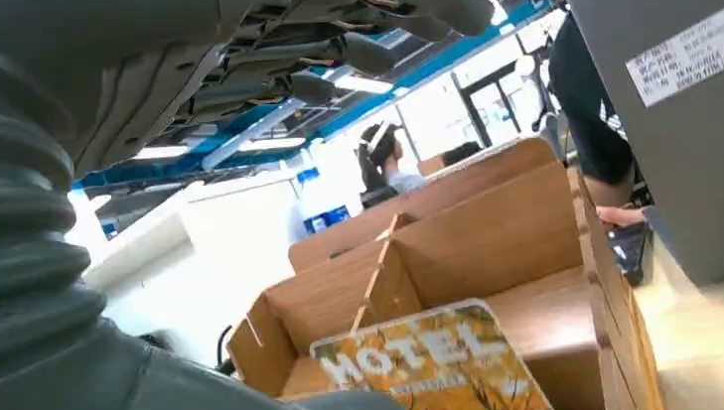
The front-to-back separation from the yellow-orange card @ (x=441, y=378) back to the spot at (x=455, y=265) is 4.5 inches.
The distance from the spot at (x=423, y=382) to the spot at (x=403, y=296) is 4.2 inches.
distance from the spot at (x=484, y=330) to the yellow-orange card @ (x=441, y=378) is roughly 1.0 inches
